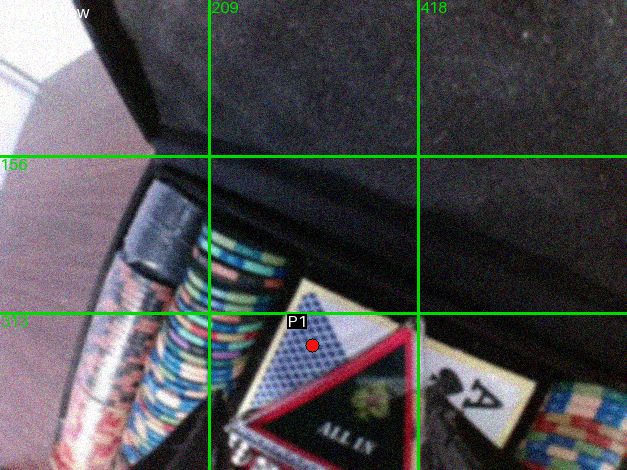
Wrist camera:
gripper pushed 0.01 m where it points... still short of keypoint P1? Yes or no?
yes
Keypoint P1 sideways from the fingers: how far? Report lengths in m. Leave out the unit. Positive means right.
-0.004
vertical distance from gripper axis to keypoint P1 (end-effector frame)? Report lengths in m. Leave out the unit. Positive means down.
-0.008
